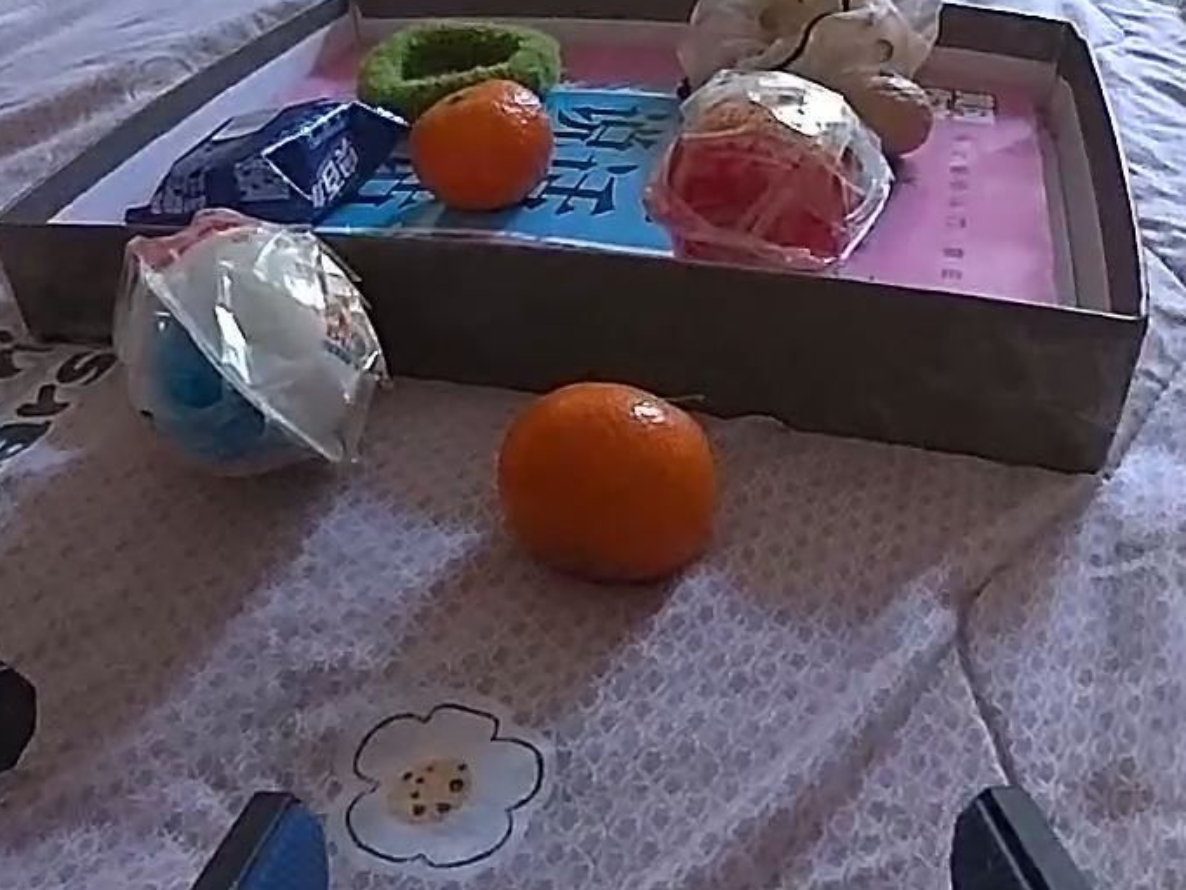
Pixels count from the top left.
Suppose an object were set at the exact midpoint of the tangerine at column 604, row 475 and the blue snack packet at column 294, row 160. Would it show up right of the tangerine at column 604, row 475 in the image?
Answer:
no
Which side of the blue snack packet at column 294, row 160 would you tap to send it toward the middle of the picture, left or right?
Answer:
left
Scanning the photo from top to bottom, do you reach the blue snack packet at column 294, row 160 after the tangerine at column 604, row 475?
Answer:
no
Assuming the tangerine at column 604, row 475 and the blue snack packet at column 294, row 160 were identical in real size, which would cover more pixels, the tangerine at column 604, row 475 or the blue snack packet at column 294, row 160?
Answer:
the tangerine
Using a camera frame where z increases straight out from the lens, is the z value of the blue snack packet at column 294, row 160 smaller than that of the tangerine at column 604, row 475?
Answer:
no
